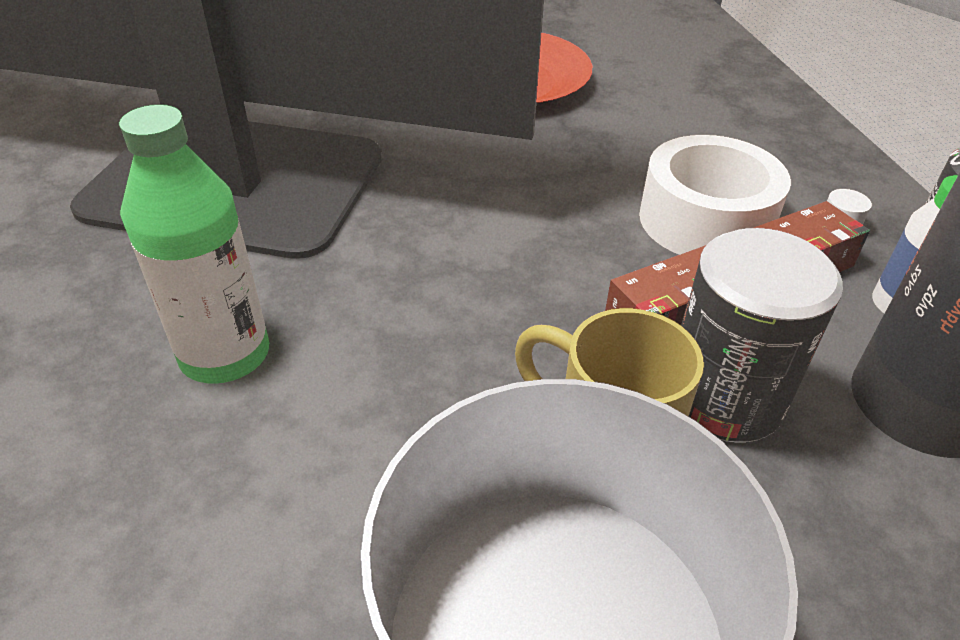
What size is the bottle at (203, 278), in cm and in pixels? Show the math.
Actual span ≈ 17.3 cm
Edges: (140, 108), (240, 376)
Span in the image = sqrt((240 - 140)^2 + (376 - 108)^2) = 286 px
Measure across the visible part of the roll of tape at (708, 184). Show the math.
Actual span ≈ 11.3 cm
Edges: (640, 209), (777, 160)
Span in the image = sqrt((777 - 640)^2 + (209 - 160)^2) = 145 px
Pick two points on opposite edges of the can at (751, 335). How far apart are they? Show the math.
Actual span ≈ 7.1 cm
Edges: (687, 305), (809, 362)
Span in the image = sqrt((809 - 687)^2 + (362 - 305)^2) = 135 px
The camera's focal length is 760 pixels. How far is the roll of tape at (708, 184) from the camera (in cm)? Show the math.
Distance from the camera = focal length * actual span / span in the image = 760 * 11.3 / 145 = 59.2 cm
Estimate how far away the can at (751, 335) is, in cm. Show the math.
Distance from the camera = focal length * actual span / span in the image = 760 * 7.1 / 135 = 40.0 cm
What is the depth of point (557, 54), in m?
0.805
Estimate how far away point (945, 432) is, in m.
0.436
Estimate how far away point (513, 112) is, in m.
0.536
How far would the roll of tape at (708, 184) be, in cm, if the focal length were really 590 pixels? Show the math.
Distance from the camera = focal length * actual span / span in the image = 590 * 11.3 / 145 = 46.0 cm
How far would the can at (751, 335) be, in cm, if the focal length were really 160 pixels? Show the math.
Distance from the camera = focal length * actual span / span in the image = 160 * 7.1 / 135 = 8.4 cm
